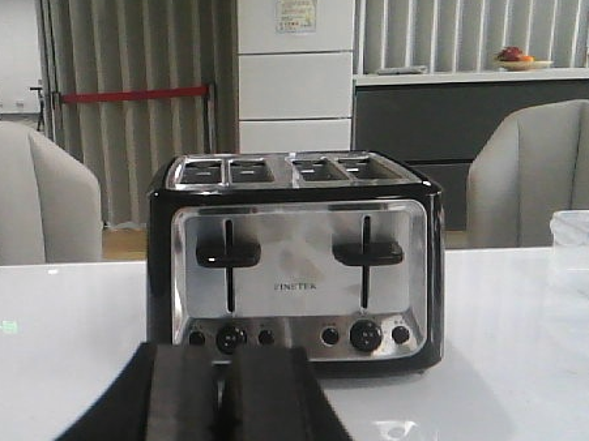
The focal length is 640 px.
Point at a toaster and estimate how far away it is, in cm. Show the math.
Pixel: (310, 252)
Edges: (148, 262), (442, 262)
Apparent size = 442 - 148 = 294 px
Real size ≈ 24.7 cm
Distance = focal length × real size / apparent size = 640 × 24.7 / 294 = 53.8 cm
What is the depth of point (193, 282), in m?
0.541
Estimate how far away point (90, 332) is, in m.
0.699
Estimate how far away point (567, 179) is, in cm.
165.4
